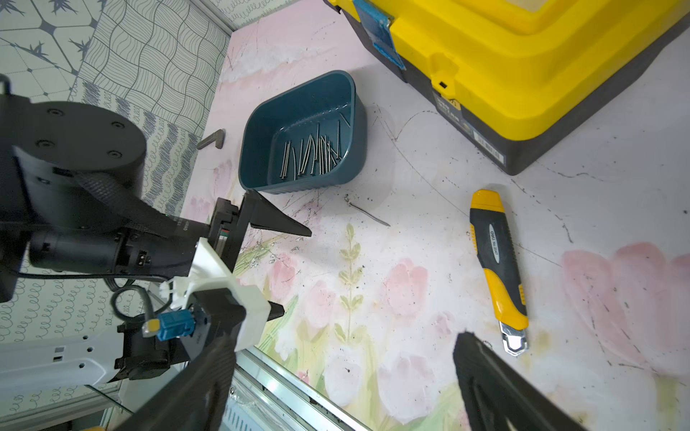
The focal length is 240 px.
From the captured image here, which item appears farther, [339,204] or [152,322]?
[339,204]

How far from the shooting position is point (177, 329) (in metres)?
0.160

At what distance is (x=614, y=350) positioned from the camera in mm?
209

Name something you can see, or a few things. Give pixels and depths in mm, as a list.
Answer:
- teal storage box [299,100]: 433 mm
- yellow-and-black utility knife [496,261]: 249 mm
- aluminium rail [291,384]: 377 mm

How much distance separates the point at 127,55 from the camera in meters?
0.582

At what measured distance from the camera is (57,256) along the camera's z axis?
7.05 inches

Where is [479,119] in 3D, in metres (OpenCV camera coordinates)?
(0.104, -0.064, 0.181)

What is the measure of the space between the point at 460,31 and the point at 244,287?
8.45 inches

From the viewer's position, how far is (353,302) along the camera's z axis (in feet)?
1.136

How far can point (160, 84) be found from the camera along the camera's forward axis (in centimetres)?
64.3

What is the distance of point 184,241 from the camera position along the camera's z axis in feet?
0.702

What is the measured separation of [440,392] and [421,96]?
0.357 metres

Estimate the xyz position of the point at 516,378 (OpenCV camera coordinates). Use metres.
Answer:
(0.051, 0.046, 0.071)

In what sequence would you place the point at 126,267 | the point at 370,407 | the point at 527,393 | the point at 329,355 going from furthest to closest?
1. the point at 329,355
2. the point at 370,407
3. the point at 126,267
4. the point at 527,393

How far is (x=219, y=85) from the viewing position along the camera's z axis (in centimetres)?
70.3

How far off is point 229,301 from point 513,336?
0.265m

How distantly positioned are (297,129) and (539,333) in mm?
458

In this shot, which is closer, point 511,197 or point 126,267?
point 126,267
